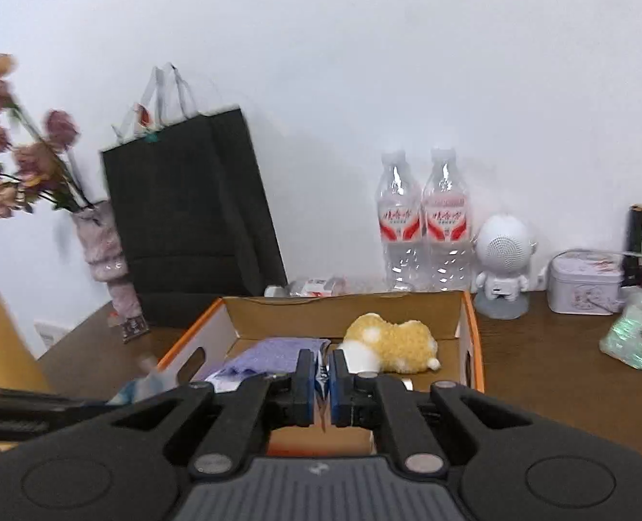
Q1. Give a pixel on the black paper bag, and its distance along the optical axis in cm. If it isn't there, say 'n/a'.
A1. [194, 224], 47.8 cm

Q2. How far from the camera would you say the surface at [356, 202] is (cm)?
A2. 51.2 cm

Q3. Where in the image do you see the greenish packet, and how far from the camera (in cm)? If it isn't there, say 'n/a'.
A3. [628, 336], 28.6 cm

